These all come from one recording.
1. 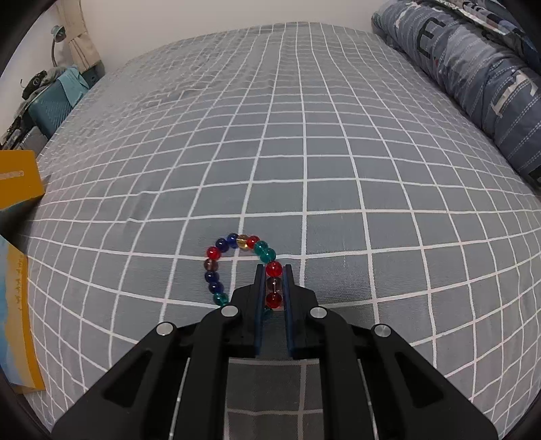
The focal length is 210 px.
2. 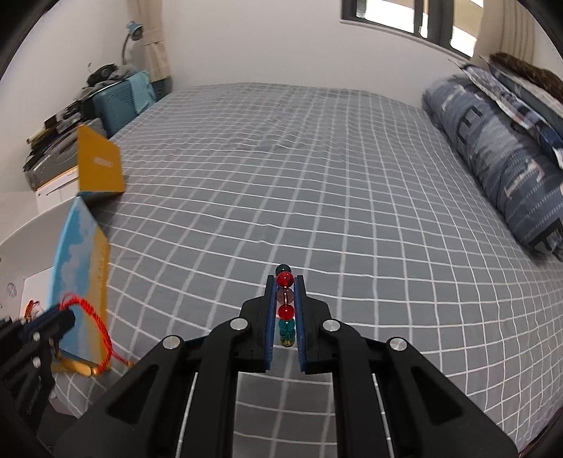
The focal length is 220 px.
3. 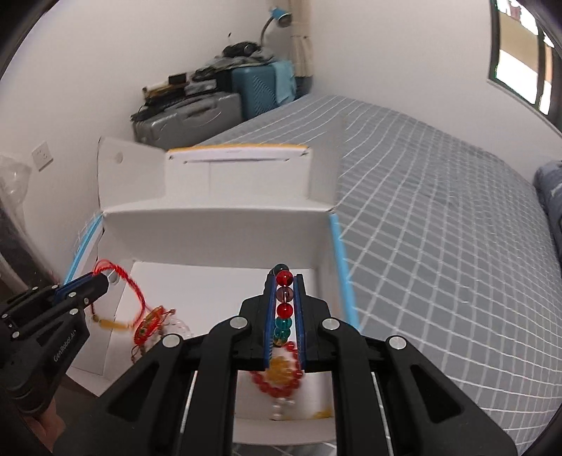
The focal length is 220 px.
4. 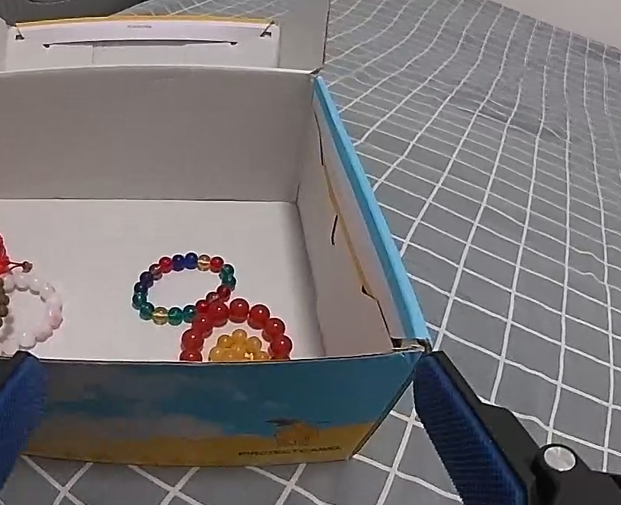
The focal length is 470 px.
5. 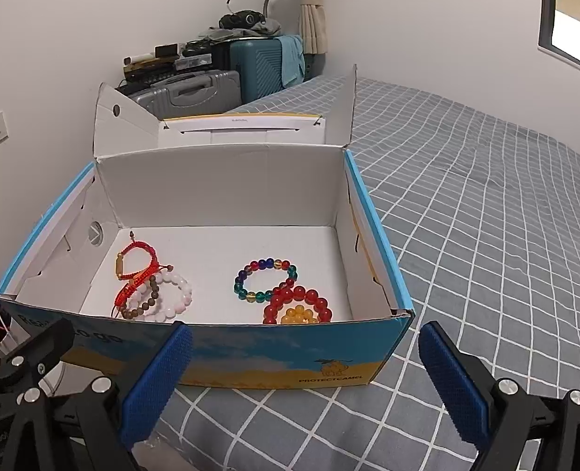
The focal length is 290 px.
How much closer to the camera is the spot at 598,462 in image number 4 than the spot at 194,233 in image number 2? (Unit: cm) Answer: 7.7
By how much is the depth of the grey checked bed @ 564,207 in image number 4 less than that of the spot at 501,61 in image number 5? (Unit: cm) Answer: 27.1
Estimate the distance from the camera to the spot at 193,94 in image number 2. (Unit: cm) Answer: 88.1
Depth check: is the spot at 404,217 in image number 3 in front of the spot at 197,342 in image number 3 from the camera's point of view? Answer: no
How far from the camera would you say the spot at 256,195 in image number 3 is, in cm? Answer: 46.3
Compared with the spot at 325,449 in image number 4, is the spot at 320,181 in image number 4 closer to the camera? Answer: no
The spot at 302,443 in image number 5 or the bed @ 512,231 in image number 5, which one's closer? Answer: spot at 302,443 in image number 5
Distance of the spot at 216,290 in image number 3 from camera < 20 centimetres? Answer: no
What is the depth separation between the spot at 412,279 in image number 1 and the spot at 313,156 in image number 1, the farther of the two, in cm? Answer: 7.9
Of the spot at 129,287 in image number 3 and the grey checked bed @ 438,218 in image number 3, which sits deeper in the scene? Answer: grey checked bed @ 438,218 in image number 3
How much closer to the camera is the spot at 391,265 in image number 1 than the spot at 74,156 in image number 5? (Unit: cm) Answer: 63.8
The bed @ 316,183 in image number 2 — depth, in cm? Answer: 43.8
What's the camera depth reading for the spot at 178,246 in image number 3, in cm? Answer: 29.0
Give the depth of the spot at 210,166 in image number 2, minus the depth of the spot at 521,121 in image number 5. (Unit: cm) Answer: -34.5
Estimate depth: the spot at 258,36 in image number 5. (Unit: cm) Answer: 97.5
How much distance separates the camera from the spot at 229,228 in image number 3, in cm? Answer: 26.5
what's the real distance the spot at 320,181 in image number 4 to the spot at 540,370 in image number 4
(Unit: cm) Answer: 20.7
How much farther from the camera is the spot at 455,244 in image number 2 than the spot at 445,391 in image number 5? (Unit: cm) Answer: 24.6
